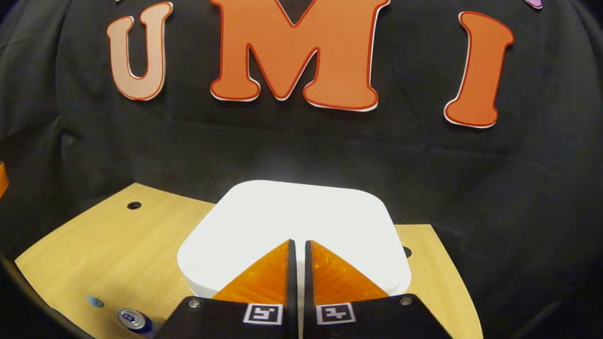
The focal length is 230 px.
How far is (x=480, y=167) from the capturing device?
44.0cm

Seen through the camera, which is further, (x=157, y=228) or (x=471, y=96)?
(x=157, y=228)

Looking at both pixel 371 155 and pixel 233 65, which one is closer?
pixel 233 65

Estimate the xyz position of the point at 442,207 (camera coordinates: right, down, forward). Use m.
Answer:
(0.386, 0.128, 0.528)

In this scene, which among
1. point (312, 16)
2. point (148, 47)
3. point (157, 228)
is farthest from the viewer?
point (157, 228)

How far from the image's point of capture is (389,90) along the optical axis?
385 millimetres

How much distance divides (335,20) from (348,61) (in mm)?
93

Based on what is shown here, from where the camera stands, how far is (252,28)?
13.40 inches

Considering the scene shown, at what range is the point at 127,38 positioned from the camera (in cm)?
36.2

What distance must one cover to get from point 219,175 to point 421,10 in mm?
647

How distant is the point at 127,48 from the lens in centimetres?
38.1

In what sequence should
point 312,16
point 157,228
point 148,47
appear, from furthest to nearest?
point 157,228 → point 148,47 → point 312,16

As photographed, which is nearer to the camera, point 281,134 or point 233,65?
point 233,65

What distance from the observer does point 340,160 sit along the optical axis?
49.5cm

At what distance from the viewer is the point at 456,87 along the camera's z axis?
35.4 cm

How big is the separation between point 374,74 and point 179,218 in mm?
629

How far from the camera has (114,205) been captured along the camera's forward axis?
53.6 centimetres

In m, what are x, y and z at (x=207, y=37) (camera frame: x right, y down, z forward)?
(-0.197, -0.305, 0.362)

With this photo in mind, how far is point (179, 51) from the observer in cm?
38.3

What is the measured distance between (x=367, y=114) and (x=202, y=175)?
45.9cm

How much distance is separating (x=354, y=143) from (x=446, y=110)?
21.9cm

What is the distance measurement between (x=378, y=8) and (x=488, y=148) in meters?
0.44

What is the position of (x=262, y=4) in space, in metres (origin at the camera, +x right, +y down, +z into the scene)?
(-0.072, -0.350, 0.312)
